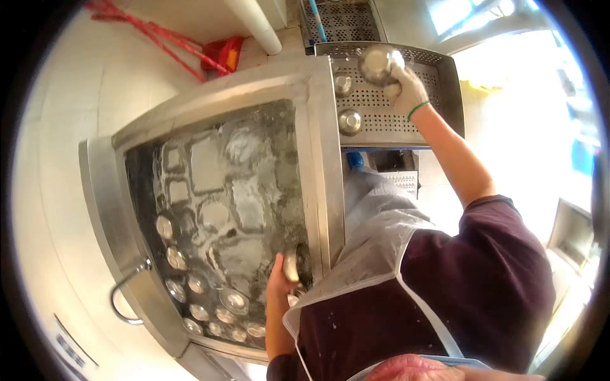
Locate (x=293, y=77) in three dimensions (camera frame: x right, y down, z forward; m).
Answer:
(-0.032, -0.241, 0.332)

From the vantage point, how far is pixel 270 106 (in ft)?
1.179

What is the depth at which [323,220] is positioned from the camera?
1.331ft

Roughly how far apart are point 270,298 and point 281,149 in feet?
1.165

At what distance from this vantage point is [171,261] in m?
0.518

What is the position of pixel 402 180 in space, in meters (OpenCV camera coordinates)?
(0.612, -0.122, 1.191)

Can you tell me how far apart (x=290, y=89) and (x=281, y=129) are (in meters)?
0.087

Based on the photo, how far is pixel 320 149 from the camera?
1.200ft

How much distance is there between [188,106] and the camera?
36.3 cm

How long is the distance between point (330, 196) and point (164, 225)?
51.5cm

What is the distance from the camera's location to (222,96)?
1.149ft

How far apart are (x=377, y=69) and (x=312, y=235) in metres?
0.397

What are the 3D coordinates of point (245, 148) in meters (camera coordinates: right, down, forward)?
(-0.143, -0.111, 0.404)

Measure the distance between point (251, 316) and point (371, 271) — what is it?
0.540 m

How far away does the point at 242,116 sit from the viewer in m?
0.375

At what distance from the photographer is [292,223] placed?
0.444m

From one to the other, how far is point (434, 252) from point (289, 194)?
326mm

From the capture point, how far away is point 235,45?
94.5 cm
